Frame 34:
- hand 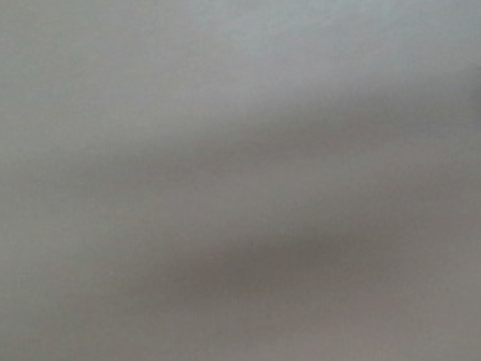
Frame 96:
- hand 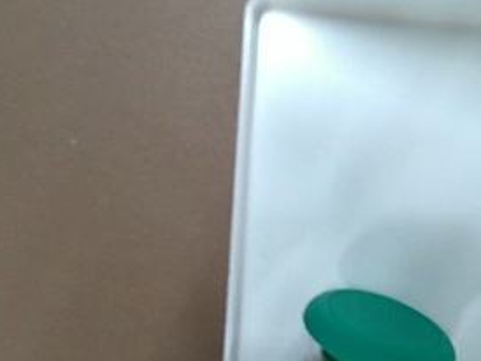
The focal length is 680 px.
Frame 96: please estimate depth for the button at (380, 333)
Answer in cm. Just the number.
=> 15.7
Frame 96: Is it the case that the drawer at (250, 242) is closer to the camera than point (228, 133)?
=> Yes
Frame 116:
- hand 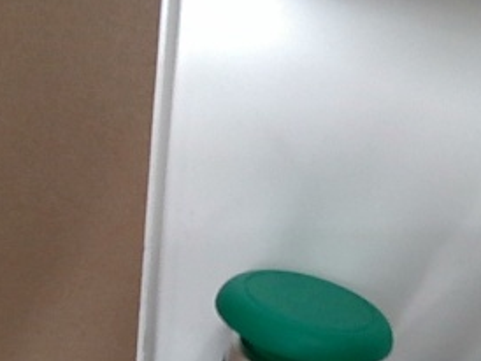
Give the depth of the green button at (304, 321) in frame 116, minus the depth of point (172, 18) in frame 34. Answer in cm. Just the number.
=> -29.3
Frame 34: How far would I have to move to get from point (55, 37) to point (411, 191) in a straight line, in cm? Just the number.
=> 24.2
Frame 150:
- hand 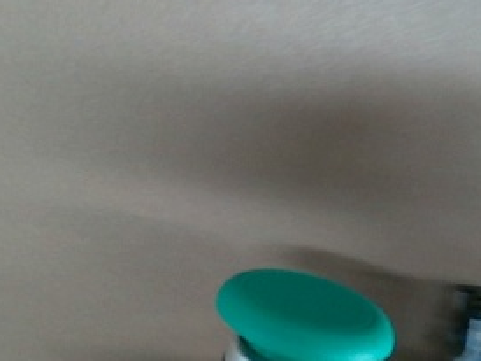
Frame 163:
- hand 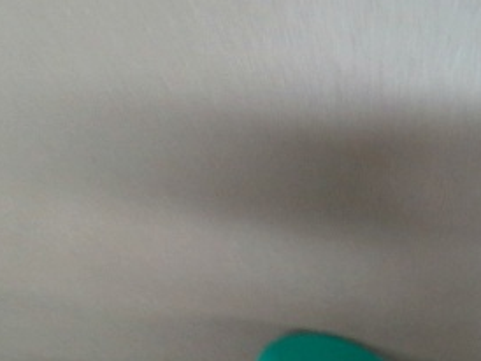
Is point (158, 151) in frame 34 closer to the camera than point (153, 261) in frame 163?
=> No
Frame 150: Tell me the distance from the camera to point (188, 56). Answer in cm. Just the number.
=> 19.2
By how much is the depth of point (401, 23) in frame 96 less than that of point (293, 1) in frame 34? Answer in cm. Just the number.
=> 25.2
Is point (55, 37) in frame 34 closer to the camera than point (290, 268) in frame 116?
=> No
